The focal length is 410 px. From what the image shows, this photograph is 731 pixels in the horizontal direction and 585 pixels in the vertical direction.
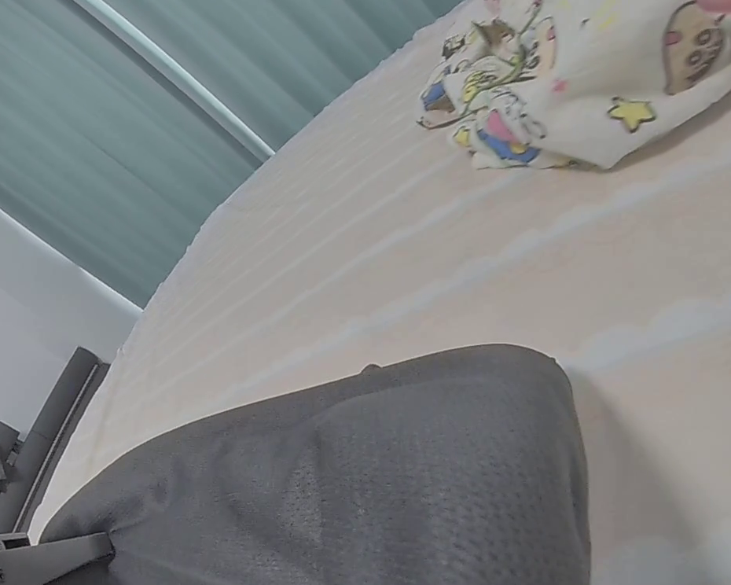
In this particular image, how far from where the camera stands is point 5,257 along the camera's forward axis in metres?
1.991

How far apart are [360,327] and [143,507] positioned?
16.5 centimetres

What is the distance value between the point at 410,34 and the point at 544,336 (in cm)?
151.9

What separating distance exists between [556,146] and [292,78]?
5.118 feet

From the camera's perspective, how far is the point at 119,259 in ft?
7.499

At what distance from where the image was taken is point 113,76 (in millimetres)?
1523

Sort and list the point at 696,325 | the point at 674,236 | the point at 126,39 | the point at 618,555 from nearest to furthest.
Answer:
the point at 618,555 < the point at 696,325 < the point at 674,236 < the point at 126,39

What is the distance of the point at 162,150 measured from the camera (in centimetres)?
177.1

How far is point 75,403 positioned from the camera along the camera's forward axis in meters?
2.020

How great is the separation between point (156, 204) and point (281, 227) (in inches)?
68.34

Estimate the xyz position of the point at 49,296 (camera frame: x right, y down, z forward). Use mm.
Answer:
(-1926, -64, 2124)

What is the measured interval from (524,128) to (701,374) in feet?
0.506

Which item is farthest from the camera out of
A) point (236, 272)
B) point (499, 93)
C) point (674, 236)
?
point (236, 272)

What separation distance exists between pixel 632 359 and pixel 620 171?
0.112 metres

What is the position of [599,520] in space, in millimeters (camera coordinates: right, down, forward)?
(70, 64, 97)

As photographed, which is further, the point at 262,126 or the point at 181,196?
the point at 181,196

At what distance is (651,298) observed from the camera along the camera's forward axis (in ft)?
0.443

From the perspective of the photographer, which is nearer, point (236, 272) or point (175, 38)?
point (236, 272)

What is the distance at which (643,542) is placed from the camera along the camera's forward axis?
85 millimetres

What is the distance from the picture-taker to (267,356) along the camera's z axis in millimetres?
330

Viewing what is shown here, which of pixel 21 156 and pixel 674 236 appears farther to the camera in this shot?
pixel 21 156

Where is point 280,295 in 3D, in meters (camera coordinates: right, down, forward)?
(-0.084, 0.002, 0.402)

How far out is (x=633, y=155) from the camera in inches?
7.46
